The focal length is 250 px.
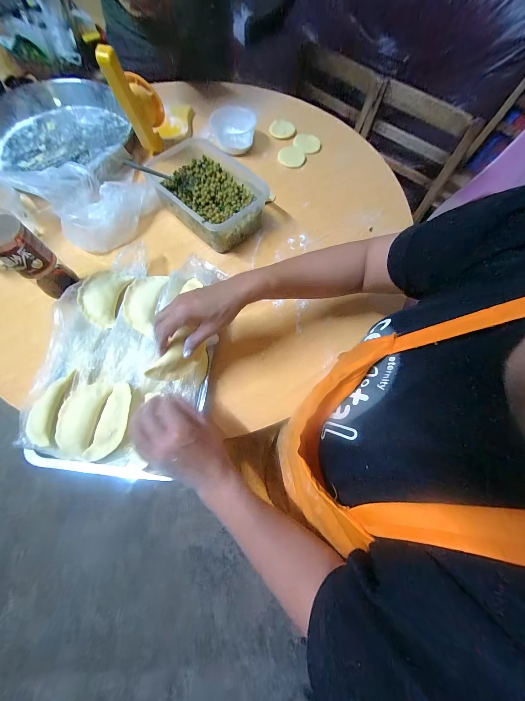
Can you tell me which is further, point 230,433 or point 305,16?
point 305,16

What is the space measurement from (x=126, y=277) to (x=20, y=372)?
24.5 cm

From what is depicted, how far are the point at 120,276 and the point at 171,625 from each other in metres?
1.246

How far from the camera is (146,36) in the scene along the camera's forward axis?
24.61 inches

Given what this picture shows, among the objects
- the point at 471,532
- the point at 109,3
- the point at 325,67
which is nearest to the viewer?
the point at 471,532

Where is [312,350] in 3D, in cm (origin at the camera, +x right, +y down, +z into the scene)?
(9.4, -0.1, 47.3)

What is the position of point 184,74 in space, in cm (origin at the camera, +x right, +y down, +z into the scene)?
(-22.3, -79.0, 72.5)

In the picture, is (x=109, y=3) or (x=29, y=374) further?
(x=109, y=3)

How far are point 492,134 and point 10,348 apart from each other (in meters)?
1.788

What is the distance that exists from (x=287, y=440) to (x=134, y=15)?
94.9cm

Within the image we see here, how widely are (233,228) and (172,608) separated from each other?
4.427 feet

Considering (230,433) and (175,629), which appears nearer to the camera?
(230,433)

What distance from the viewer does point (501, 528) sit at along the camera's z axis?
0.116 metres

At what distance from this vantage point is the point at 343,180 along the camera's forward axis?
0.645 metres

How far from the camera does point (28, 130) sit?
0.655 m

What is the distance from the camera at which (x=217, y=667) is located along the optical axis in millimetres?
862

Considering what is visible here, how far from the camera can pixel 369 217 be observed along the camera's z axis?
1.947 ft

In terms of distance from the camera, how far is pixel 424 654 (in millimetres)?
249

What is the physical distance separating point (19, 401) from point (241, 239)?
49.3 centimetres

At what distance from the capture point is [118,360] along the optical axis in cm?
41.1

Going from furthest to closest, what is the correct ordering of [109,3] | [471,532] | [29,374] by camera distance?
[109,3] > [29,374] > [471,532]

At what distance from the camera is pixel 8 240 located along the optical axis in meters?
0.356

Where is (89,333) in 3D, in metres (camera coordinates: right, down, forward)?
(-0.291, -0.029, 0.424)
